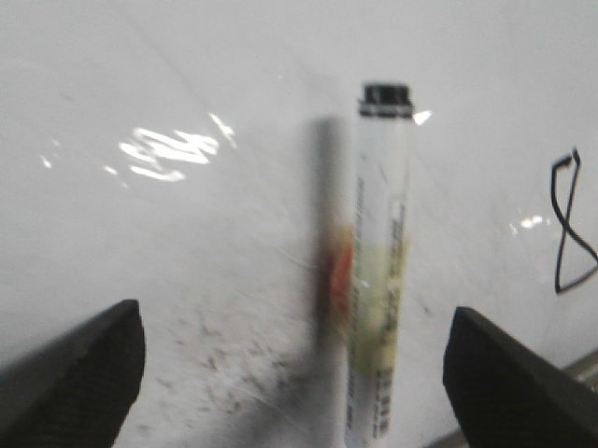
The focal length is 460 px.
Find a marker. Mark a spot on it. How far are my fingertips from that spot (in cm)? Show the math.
Where the fingertips would meet: pixel (298, 336), depth ≈ 11.6 cm
Marker: pixel (385, 131), depth ≈ 12.4 cm
Ahead = object depth - fingertip depth = 12.4 - 11.6 = 0.8 cm
Right of the fingertips ≈ 2.4 cm
Down from the fingertips ≈ -5.3 cm
Distance = √(ahead² + right² + down²) = √(0.8² + 2.4² + (-5.3)²) = 5.9 cm
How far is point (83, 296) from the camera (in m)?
0.12
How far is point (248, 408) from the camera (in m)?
0.15
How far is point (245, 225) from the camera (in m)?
0.14
